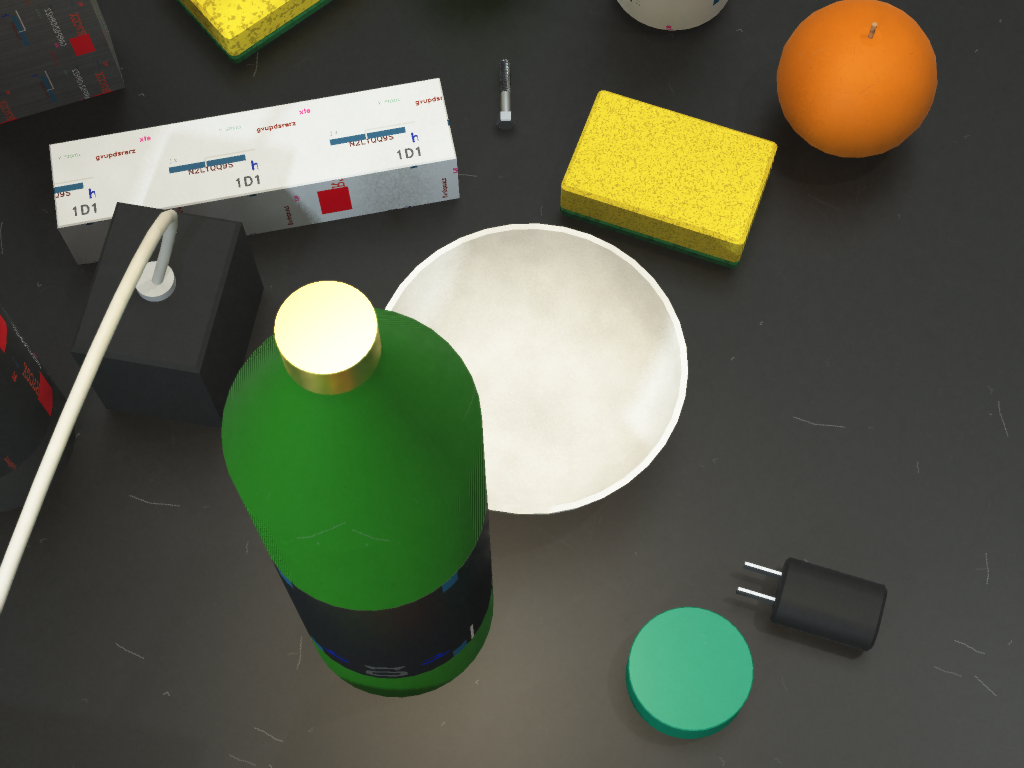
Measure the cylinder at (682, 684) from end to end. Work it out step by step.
True size ~ 5.9 cm
Edge pixels: (660, 730), (717, 614)
Size in pixels = sqrt((717 - 660)**2 + (730 - 614)**2) = 129 px
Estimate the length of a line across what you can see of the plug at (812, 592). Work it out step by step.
True size ~ 3.1 cm
Edge pixels: (801, 631), (820, 566)
Size in pixels = sqrt((820 - 801)**2 + (631 - 566)**2) = 68 px
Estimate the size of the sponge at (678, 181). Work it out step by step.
True size ~ 9.6 cm
Edge pixels: (575, 149), (757, 206)
Size in pixels = sqrt((757 - 575)**2 + (206 - 149)**2) = 191 px
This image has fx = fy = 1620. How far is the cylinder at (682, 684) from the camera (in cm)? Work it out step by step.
Depth = focal length * true size / size in pixels = 1620 * 5.9 / 129 = 74.1 cm
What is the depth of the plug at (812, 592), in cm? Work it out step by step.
Depth = focal length * true size / size in pixels = 1620 * 3.1 / 68 = 73.9 cm
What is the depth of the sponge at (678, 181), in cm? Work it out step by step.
Depth = focal length * true size / size in pixels = 1620 * 9.6 / 191 = 81.4 cm
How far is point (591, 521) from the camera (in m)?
0.776
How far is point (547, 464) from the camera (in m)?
0.783
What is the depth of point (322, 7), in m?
0.892
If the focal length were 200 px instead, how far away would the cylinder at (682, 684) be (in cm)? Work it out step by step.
Depth = focal length * true size / size in pixels = 200 * 5.9 / 129 = 9.1 cm
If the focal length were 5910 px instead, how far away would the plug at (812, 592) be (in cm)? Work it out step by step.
Depth = focal length * true size / size in pixels = 5910 * 3.1 / 68 = 269.4 cm
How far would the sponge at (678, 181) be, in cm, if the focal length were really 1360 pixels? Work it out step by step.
Depth = focal length * true size / size in pixels = 1360 * 9.6 / 191 = 68.4 cm
